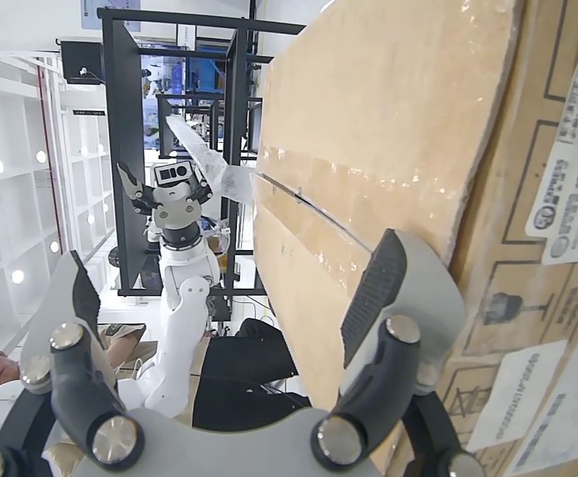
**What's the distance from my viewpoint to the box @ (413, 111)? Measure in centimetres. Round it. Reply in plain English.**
Roughly 11 cm from the viewpoint.

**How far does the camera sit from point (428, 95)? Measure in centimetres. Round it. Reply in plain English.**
Somewhere near 10 cm.

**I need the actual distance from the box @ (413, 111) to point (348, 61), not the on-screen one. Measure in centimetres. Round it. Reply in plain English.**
The distance is about 6 cm.

